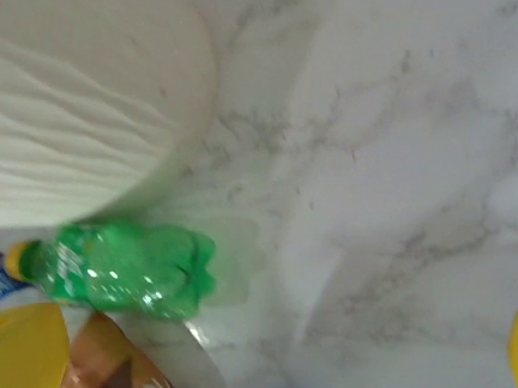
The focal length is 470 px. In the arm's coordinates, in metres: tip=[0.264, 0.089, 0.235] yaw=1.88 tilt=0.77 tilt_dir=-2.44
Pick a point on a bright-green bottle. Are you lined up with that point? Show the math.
Bright-green bottle: pixel (130, 270)
Going straight down, the gripper lands at: (410, 295)
Offset right in the image ≈ -0.165 m
Offset up in the image ≈ 0.014 m
Image right, in the arm's axes = (cos(yaw), sin(yaw)) = (cos(1.88), sin(1.88)) = (-0.304, 0.953)
Image up, in the arm's axes = (-sin(yaw), cos(yaw)) = (-0.953, -0.304)
Move = offset right · image right + offset up · image up = -0.165 · (-0.304, 0.953) + 0.014 · (-0.953, -0.304) = (0.037, -0.162) m
New position = tip + move = (0.264, 0.089) + (0.037, -0.162) = (0.301, -0.073) m
Distance to move = √(0.037² + (-0.162)²) = 0.166 m
Lined up (within 0.02 m)? 0.166 ≥ 0.02, so no
